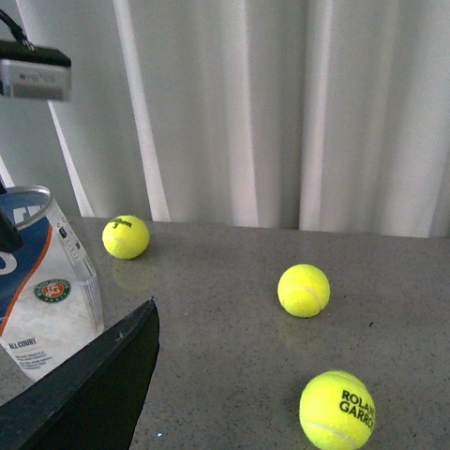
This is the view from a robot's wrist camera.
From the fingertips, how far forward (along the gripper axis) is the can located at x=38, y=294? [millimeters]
152 mm

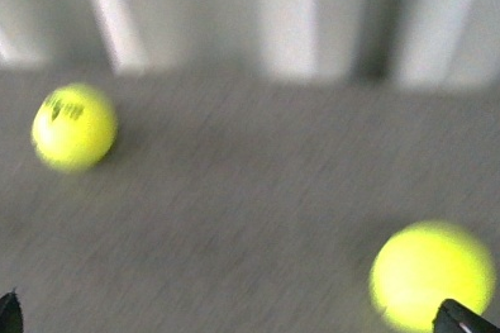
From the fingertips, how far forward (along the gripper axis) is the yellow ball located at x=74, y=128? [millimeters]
316 mm

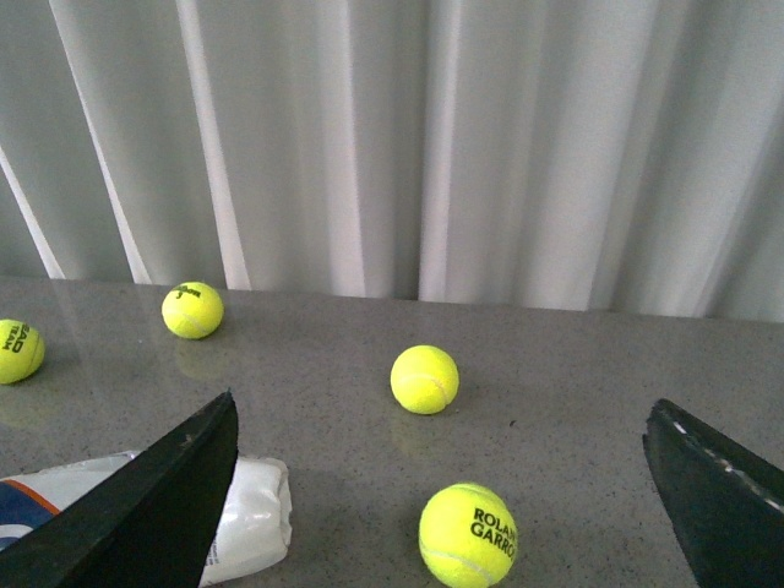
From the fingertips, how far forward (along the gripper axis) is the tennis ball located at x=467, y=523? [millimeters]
121 mm

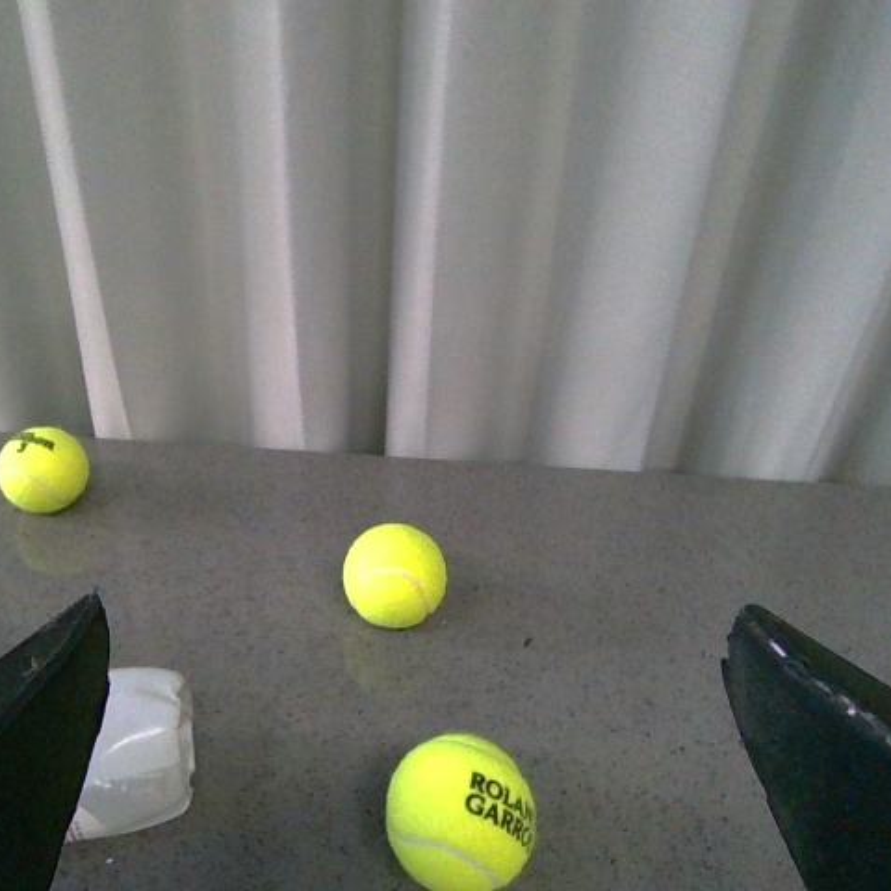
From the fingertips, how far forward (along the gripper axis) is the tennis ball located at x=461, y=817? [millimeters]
112 mm

